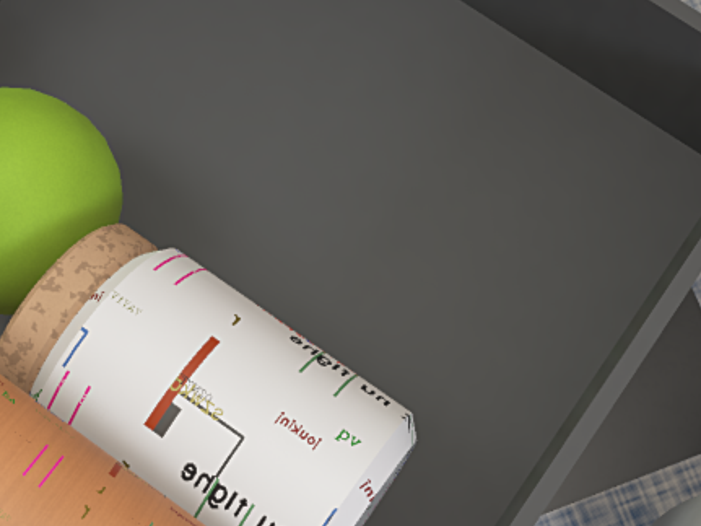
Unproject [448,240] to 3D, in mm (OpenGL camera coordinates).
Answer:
(34, 8, -469)

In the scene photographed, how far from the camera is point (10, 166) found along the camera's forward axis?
1.310 ft

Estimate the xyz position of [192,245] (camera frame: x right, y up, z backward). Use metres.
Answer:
(-0.054, 0.006, -0.468)

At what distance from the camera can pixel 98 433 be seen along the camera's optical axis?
38.3 cm

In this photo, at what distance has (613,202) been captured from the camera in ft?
1.554

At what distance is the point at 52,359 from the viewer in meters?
0.386

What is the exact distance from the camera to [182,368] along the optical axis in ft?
1.248

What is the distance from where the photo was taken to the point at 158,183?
0.473m

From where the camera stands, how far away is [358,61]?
48.7cm

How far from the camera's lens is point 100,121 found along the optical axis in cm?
47.9

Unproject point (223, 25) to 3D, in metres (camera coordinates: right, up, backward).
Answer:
(-0.046, 0.085, -0.490)

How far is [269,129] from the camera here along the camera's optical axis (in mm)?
479
